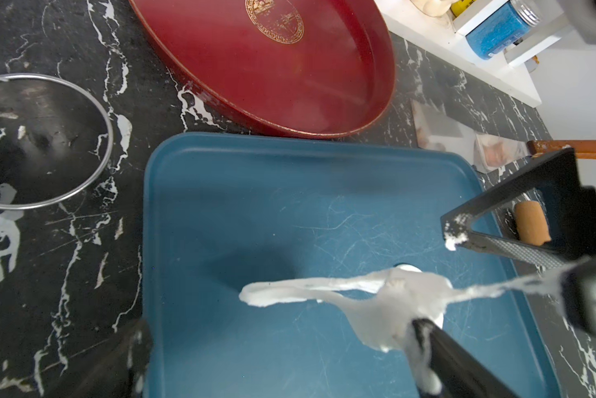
- Is the big red round plate at (x=258, y=14) positioned less than 14 cm from the arm's fingertips?
[1] Yes
[2] No
- [2]
- Would you say the blue tray at (x=258, y=208) is left or right of the gripper?
[1] left
[2] right
- [1]
- How far must you still advance to be level with the blue tray at (x=258, y=208)?
[1] 6.1 cm
[2] 11.7 cm
[3] 1.6 cm
[4] 3.1 cm
- [2]
